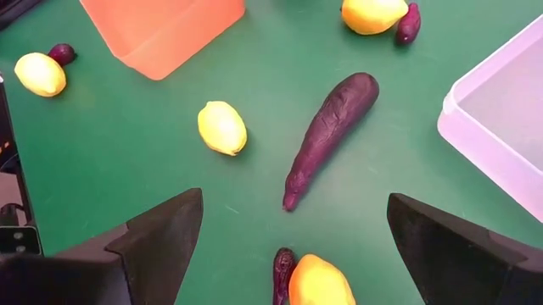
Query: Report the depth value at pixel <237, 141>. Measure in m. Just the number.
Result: 0.296
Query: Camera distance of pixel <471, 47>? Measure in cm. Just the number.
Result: 30.2
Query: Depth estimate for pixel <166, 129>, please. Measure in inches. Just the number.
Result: 14.1
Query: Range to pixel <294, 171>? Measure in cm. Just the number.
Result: 28.1
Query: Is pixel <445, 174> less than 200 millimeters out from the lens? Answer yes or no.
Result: no
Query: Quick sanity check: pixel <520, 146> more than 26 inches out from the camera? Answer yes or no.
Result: no
